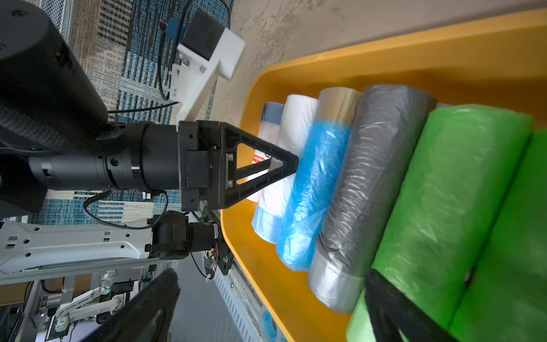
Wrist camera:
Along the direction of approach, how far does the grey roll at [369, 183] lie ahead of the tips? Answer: Around 4.9 cm
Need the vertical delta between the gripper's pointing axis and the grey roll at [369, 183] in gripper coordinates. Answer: Up 2.3 cm
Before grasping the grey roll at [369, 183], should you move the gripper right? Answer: Yes
